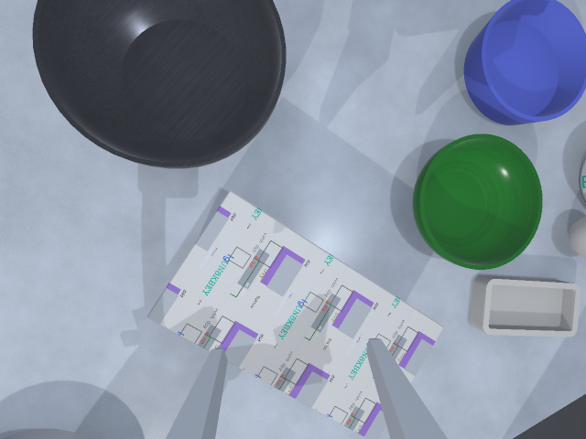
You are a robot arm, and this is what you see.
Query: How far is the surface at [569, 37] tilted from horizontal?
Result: 79 degrees
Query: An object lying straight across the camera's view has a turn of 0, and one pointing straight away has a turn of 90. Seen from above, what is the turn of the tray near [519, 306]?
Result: 5 degrees
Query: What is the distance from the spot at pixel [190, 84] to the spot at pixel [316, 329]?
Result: 18.8 centimeters
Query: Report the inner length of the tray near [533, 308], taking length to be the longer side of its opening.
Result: 8.1 centimeters
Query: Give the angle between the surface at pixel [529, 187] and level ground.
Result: 84 degrees
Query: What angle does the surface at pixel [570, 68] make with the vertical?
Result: 12 degrees
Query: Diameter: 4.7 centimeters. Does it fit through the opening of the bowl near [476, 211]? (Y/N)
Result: Y
